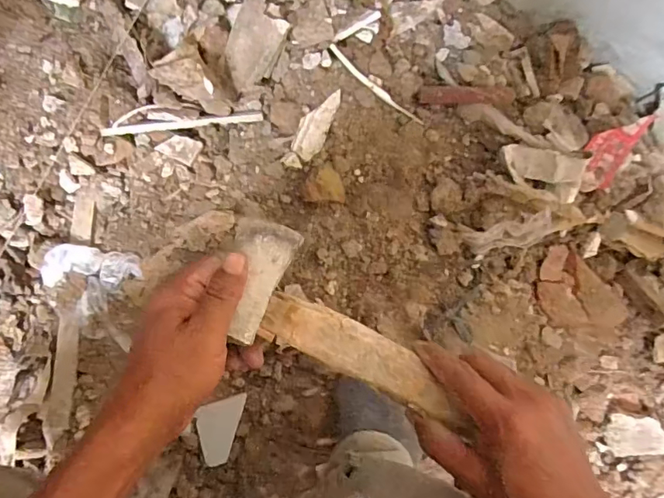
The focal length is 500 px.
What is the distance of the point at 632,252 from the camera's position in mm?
620

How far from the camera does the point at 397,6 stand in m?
0.575

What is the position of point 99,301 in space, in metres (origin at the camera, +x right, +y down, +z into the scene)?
(-0.242, 0.055, 0.525)

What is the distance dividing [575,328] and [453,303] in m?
0.154

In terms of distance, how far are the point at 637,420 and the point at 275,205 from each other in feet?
1.596

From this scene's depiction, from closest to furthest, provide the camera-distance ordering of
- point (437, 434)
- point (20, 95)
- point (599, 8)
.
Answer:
point (437, 434)
point (20, 95)
point (599, 8)

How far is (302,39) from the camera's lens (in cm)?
54.9

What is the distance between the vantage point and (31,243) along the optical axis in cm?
52.6

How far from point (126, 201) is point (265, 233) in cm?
25.9

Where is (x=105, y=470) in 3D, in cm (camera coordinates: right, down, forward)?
(-12.7, 12.4, 28.3)

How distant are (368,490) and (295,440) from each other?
5.30 inches

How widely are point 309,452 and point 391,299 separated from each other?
0.192 meters

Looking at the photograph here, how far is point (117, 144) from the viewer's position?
52.9cm

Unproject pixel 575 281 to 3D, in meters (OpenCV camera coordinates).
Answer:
(0.290, 0.038, 0.600)

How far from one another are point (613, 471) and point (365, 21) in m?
0.589

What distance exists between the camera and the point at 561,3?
58.8cm

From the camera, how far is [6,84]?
0.500 metres

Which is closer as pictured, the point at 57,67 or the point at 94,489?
the point at 94,489

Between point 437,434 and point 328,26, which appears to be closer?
point 437,434

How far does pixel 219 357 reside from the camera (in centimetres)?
32.0

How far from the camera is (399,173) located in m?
0.579

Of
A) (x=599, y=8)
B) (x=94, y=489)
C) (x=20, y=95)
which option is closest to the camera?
(x=94, y=489)

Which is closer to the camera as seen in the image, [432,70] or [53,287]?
[53,287]
